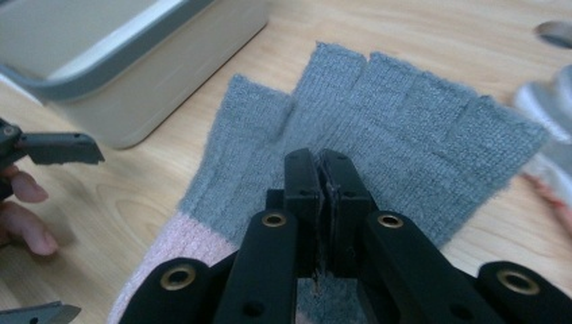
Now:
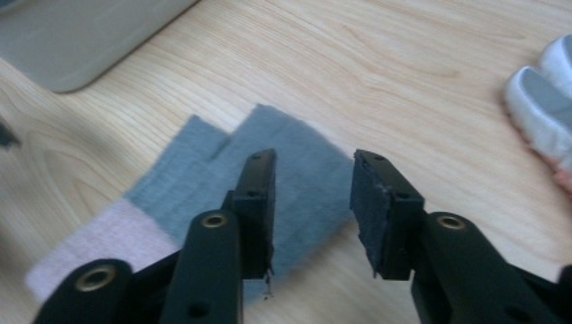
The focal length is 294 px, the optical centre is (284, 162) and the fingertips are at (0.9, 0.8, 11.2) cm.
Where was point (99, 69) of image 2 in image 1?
[152, 127]
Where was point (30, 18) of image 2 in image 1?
[111, 95]
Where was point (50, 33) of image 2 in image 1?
[123, 103]
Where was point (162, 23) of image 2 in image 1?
[200, 83]
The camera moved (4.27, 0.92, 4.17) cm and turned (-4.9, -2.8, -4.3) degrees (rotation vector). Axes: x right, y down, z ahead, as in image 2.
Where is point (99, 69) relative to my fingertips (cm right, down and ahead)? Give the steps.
Same point in image 1: (152, 127)
Lens distortion: small
Without the rotation = (152, 127) rotated by (4.9, 2.8, 4.3) degrees = (171, 93)
Disparity in x = 171 - 99 = 72 px
Pixels from centre = 171 - 284 = -113 px
Depth = (focal length * move right - pixels from centre * move ahead) / disparity = (294 * 4.27 - (-113) * 4.17) / 72 = (1255.38 - (-471.21)) / 72 = 1726.59 / 72 = 24.0 cm
Right of the camera ~ -15.3 cm
Down from the camera ~ -7.7 cm
From the fingertips = (right, down, depth) - fingertips = (-15.3, -7.7, 24.0) - (0.9, 0.8, 11.2) = (-16.2, -8.5, 12.8) cm
Would closing now pinch that exact spot? no
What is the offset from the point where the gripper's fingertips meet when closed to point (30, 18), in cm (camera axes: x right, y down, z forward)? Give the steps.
Same point in image 1: (111, 95)
Lens distortion: small
Without the rotation = (111, 95) rotated by (4.9, 2.8, 4.3) degrees = (132, 58)
Disparity in x = 132 - 30 = 102 px
Pixels from centre = 132 - 284 = -152 px
Depth = (focal length * move right - pixels from centre * move ahead) / disparity = (294 * 4.27 - (-152) * 4.17) / 102 = (1255.38 - (-633.84)) / 102 = 1889.22 / 102 = 18.5 cm
Right of the camera ~ -16.2 cm
Down from the camera ~ -9.2 cm
From the fingertips = (right, down, depth) - fingertips = (-16.2, -9.2, 18.5) - (0.9, 0.8, 11.2) = (-17.1, -10.0, 7.3) cm
Would closing now pinch that exact spot? no
